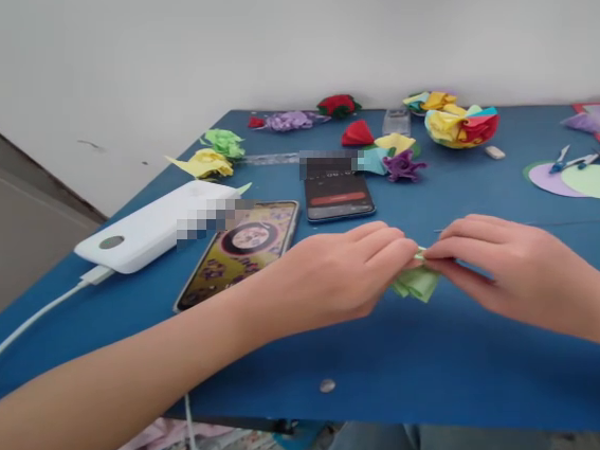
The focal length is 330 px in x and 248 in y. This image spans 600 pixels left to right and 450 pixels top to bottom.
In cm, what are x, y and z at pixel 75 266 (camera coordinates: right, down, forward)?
(-20.1, 4.9, 39.1)

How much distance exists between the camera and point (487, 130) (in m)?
0.378

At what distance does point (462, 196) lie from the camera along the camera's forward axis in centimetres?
35.5

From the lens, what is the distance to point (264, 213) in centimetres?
38.7

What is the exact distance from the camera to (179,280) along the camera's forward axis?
338 mm

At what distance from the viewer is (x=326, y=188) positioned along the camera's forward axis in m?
0.400

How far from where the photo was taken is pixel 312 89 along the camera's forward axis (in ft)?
2.084

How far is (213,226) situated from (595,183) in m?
0.439

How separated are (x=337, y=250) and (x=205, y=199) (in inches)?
9.44

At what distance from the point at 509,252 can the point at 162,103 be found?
77.2 cm

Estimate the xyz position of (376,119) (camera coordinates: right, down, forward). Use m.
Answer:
(0.133, -0.245, 0.560)

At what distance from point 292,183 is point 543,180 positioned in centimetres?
31.4

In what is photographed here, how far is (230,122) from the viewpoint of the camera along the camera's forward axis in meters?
0.651

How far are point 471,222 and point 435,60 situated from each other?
1.878ft

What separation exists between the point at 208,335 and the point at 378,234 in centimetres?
12.4

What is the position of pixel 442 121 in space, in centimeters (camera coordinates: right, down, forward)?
(18.1, -17.8, 39.0)

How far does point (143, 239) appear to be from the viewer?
1.215ft

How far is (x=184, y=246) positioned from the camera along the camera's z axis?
0.375 metres
